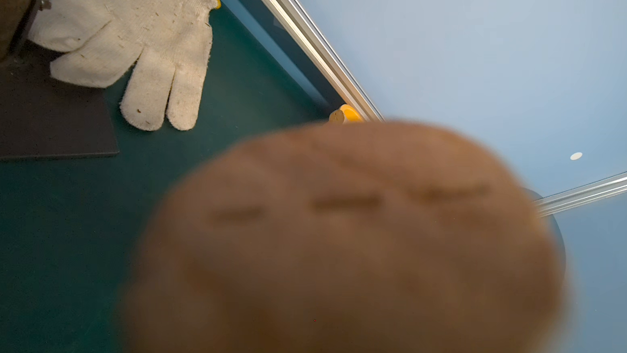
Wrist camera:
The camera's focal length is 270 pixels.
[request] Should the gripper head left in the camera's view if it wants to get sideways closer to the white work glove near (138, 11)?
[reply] yes
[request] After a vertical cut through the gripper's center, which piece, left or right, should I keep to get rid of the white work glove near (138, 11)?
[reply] right
